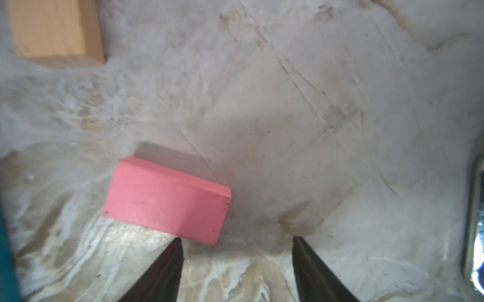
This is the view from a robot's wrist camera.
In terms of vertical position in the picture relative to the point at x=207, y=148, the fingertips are further down.
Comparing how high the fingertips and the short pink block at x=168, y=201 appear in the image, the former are lower.
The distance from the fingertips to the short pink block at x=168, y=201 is 46 millimeters.
